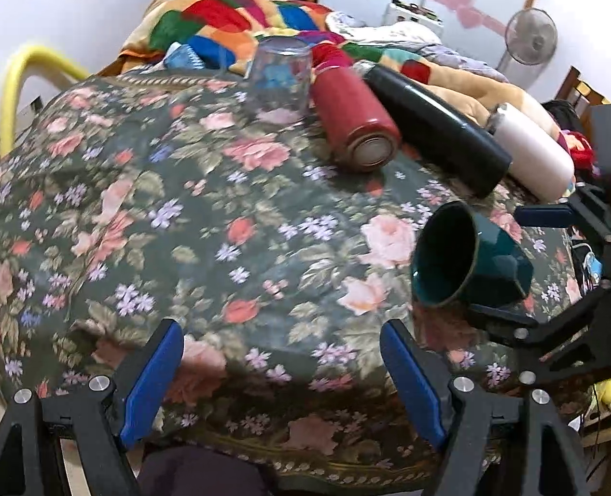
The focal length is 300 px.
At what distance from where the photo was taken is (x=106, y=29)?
3.191 ft

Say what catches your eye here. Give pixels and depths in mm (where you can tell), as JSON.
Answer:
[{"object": "white bottle", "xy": [532, 157]}, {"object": "red bottle", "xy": [354, 123], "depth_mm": 224}, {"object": "black bottle", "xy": [435, 127], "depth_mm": 270}, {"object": "floral tablecloth", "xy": [184, 204], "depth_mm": 217}, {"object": "dark teal cup", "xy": [469, 263]}, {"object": "upturned clear glass", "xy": [281, 75]}]

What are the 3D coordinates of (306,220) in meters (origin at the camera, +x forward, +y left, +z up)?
(0.228, -0.001, 0.021)

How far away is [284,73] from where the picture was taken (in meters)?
0.253

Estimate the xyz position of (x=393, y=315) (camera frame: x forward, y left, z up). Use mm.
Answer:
(198, -62, -47)

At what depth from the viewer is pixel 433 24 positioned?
1290 millimetres

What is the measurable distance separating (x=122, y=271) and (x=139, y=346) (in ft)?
0.181

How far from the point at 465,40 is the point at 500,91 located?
1.611m

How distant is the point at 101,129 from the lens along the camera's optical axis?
0.922 ft

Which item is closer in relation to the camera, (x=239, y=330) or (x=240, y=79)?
(x=239, y=330)

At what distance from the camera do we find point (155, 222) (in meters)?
0.203

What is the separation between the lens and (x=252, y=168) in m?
0.250

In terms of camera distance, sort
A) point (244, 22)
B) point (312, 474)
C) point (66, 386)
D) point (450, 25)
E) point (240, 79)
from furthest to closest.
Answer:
point (450, 25) > point (244, 22) > point (240, 79) > point (312, 474) > point (66, 386)

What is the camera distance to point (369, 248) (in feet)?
0.734

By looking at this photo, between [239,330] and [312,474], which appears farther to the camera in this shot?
[312,474]

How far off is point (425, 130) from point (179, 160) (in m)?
0.248

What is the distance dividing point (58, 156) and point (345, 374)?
0.378m

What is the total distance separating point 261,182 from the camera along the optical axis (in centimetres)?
24.3
